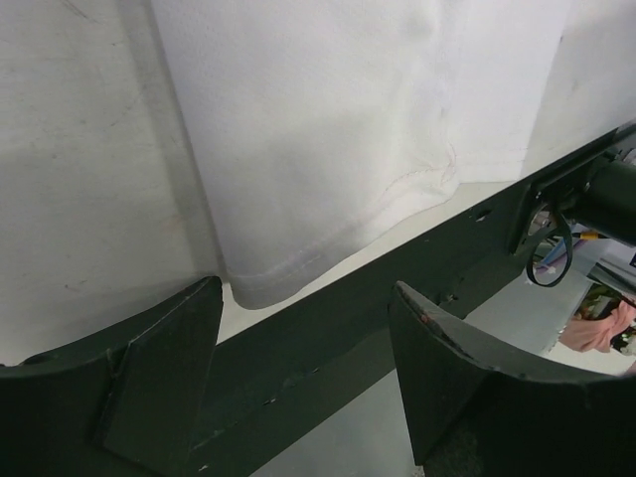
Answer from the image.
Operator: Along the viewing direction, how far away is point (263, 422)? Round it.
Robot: 0.23 m.
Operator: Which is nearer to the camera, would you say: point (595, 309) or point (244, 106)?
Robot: Point (244, 106) is the nearer one.
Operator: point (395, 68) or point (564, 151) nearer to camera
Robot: Point (395, 68), I think.
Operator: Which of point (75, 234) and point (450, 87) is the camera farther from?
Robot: Probably point (450, 87).
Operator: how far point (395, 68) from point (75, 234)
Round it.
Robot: It comes to 0.12 m.
